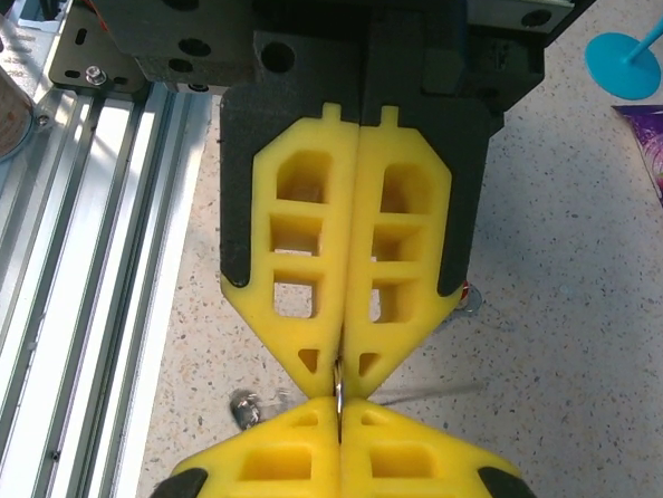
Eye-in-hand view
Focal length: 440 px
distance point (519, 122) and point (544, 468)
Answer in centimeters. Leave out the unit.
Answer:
26.9
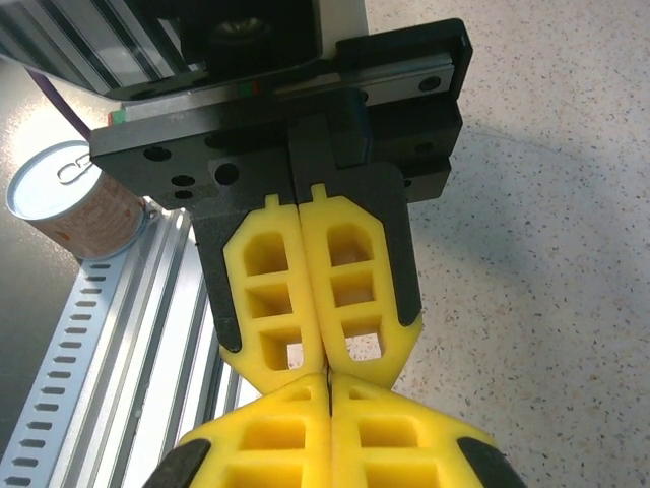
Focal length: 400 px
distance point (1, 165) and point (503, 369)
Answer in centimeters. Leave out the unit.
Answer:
50.1
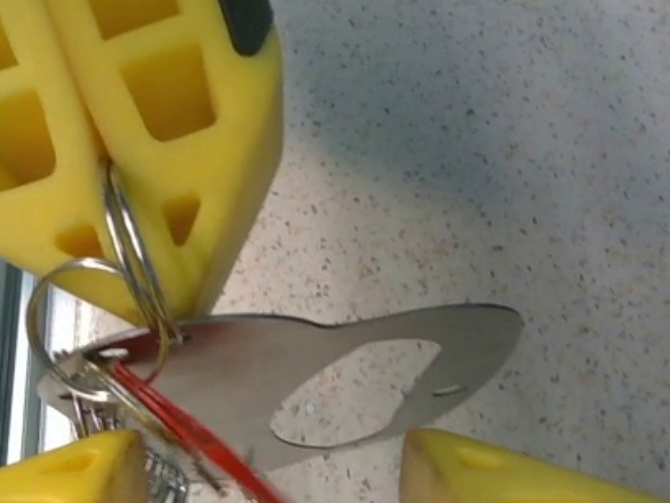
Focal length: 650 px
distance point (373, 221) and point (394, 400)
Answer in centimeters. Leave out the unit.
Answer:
8.0
